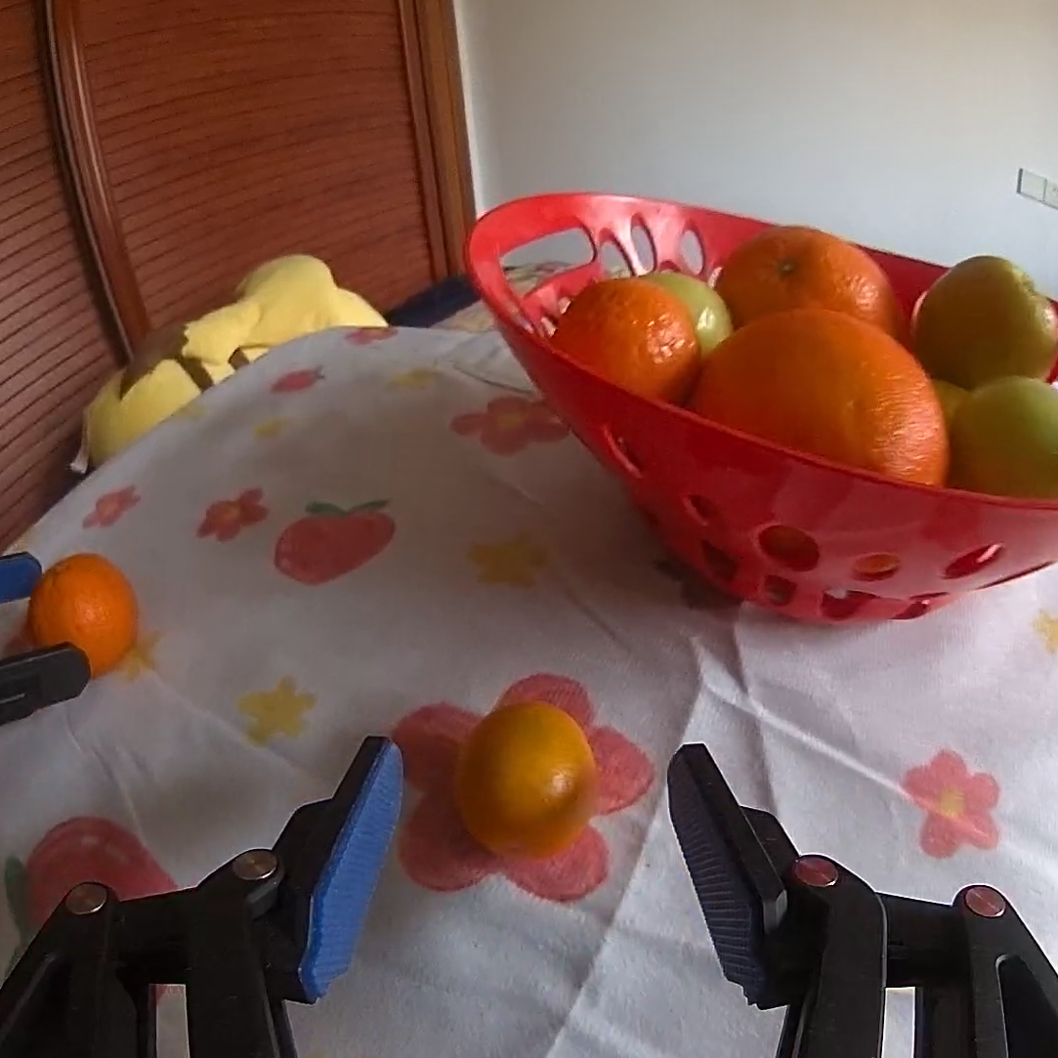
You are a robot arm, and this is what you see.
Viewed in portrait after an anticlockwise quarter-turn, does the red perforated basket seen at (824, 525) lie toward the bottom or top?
top
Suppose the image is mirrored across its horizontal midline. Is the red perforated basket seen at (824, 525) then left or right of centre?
right
